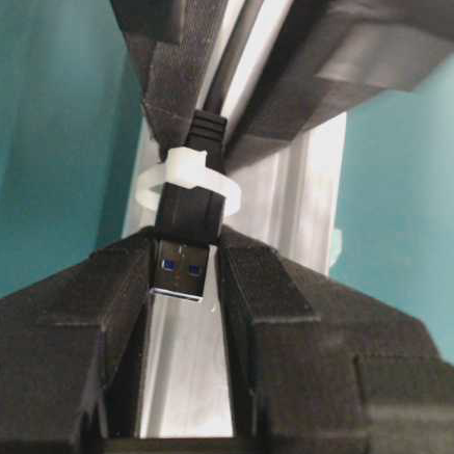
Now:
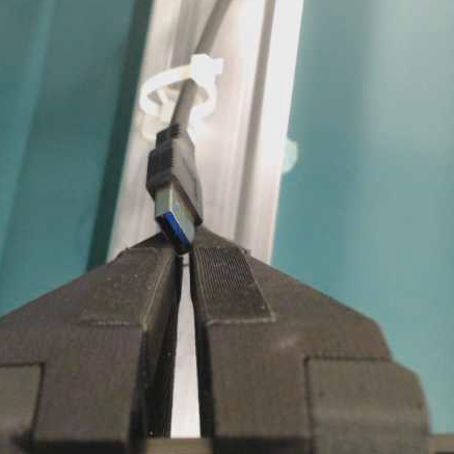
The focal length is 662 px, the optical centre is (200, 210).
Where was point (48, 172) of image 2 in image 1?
[16, 270]
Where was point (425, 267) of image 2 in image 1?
out of view
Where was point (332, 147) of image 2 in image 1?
[389, 233]
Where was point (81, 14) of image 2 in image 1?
[63, 55]
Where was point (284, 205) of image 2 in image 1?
hidden
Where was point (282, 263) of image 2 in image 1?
hidden
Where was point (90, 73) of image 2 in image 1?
[74, 135]
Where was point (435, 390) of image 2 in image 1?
out of view
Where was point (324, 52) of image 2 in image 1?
[377, 106]
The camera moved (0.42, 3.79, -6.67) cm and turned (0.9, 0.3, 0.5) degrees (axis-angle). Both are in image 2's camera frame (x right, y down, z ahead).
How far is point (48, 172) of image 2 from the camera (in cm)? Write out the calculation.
In image 1: (16, 270)
Lens distortion: small
With the camera's turn undone = (16, 270) rotated by (-0.9, -0.3, -0.5) degrees = (13, 282)
Shift in y = 282 - 172 = 110 px
Pixels from centre = 282 - 210 = 72 px
Depth = (focal length · move down - pixels from centre · move ahead) / shift = (662 · 3.79 - 72 · (-6.67)) / 110 = (2508.98 - (-480.24)) / 110 = 2989.22 / 110 = 27.2 cm
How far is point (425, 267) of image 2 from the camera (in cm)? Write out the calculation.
In image 1: out of view, so can't triangulate
Depth ≈ 27.9 cm
